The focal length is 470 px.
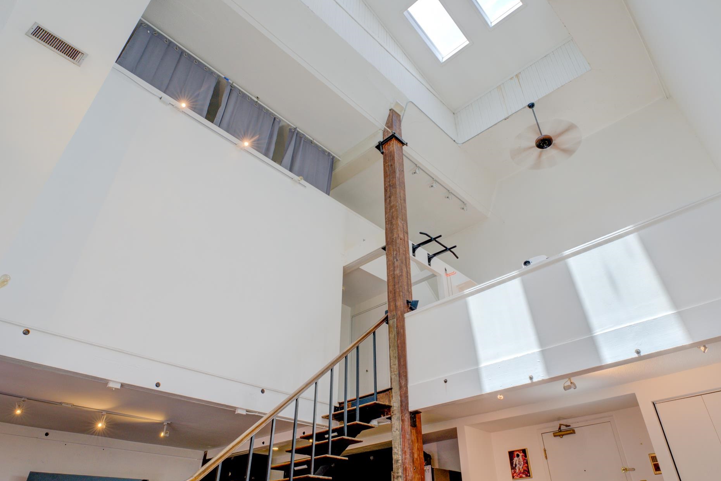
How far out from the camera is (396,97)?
748cm

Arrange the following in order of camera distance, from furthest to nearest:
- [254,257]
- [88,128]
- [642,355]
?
[254,257] → [88,128] → [642,355]

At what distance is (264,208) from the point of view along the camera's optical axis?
21.2 ft

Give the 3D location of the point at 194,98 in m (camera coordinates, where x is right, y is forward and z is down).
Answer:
(-2.23, 6.43, -1.95)

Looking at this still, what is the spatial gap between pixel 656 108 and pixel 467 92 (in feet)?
10.2

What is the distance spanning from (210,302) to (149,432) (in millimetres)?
2475

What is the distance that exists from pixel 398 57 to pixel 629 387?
6.03 m

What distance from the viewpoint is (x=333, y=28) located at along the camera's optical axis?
675 centimetres

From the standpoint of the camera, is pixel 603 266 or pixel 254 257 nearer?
pixel 603 266

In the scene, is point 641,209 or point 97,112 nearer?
point 97,112

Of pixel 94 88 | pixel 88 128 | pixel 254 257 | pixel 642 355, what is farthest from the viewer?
pixel 254 257

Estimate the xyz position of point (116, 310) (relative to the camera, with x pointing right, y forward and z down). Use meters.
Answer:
(-2.30, 4.68, 0.64)

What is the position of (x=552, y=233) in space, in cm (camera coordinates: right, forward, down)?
(327, 786, -15)

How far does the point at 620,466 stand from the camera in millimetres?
5173

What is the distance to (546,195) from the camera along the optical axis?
8.15 meters

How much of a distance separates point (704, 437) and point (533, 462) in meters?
2.00

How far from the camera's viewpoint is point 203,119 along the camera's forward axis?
20.3ft

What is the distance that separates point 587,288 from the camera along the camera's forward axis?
394 centimetres

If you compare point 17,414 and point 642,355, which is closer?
point 642,355

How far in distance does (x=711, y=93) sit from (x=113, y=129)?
19.1ft

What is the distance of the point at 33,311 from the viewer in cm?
416

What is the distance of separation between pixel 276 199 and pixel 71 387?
3.17m

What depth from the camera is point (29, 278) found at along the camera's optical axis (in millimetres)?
4205
